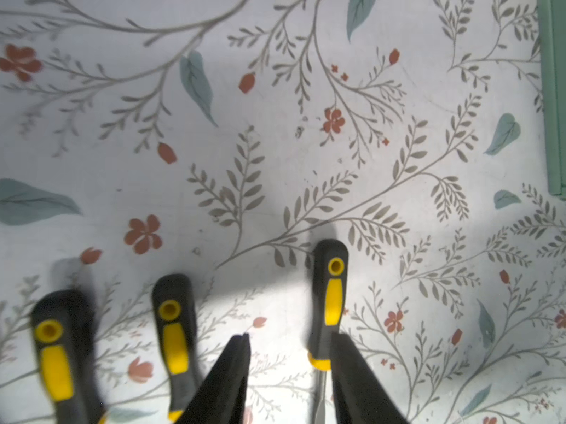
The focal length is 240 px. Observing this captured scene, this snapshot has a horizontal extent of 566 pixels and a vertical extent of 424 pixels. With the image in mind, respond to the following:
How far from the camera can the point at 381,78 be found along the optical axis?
0.425 feet

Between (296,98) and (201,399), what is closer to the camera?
(201,399)

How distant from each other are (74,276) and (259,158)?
0.310 ft

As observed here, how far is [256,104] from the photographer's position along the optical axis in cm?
11.7

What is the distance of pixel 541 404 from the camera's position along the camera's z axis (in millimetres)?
160

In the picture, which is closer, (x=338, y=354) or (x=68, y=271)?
(x=338, y=354)

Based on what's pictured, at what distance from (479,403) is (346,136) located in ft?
0.586

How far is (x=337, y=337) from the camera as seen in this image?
0.087 meters

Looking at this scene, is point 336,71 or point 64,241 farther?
point 336,71

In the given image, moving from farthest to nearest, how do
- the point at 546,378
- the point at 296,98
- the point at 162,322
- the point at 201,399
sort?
the point at 546,378
the point at 296,98
the point at 162,322
the point at 201,399

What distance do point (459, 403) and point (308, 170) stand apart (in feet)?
0.542

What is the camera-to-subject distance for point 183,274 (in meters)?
0.113

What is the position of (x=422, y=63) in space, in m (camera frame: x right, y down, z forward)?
(0.080, -0.080, 0.135)

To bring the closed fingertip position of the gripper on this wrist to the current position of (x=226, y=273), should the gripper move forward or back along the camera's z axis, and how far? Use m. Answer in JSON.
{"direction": "forward", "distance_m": 0.021}

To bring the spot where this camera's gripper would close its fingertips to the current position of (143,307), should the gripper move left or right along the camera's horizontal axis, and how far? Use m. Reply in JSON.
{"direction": "left", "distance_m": 0.065}

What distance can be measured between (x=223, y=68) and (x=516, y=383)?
25.3 centimetres

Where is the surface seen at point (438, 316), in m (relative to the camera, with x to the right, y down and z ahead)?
(0.093, 0.058, 0.141)

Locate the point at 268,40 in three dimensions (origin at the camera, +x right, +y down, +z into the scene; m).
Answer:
(-0.007, -0.079, 0.117)

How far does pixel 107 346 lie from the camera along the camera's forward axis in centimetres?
10.8

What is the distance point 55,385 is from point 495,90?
263 mm

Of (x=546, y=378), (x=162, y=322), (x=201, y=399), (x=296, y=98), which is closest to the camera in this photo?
(x=201, y=399)

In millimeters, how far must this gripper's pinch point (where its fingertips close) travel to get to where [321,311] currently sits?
28

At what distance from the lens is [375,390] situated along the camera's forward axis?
63mm

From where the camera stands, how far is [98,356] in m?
0.107

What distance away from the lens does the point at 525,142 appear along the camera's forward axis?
0.151m

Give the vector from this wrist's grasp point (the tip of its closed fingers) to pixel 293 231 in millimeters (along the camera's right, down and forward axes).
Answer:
(4, -41, 27)

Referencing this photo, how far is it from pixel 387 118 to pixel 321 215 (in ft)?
0.207
